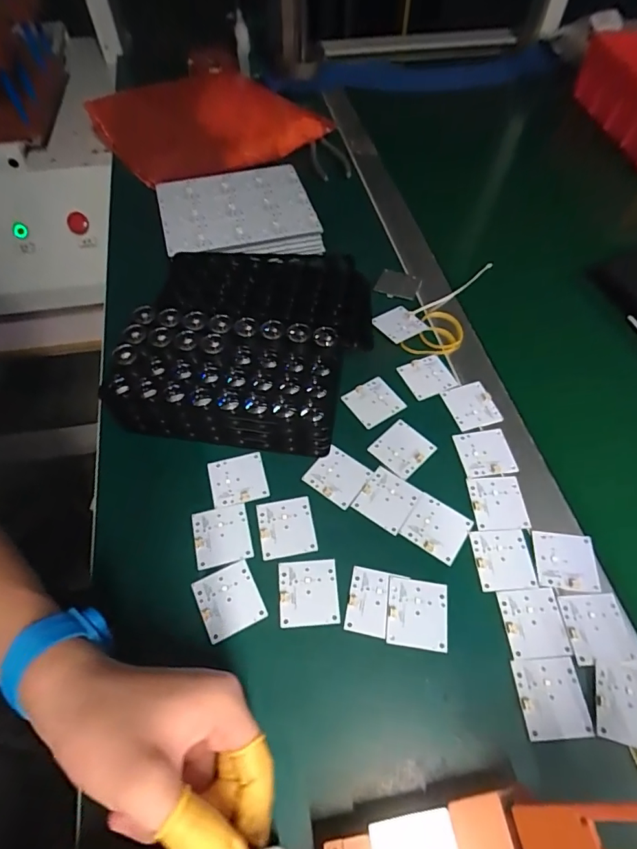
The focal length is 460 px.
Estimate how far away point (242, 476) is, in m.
0.399
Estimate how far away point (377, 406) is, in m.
0.443
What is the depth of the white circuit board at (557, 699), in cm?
31.2
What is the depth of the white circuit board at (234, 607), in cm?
34.6
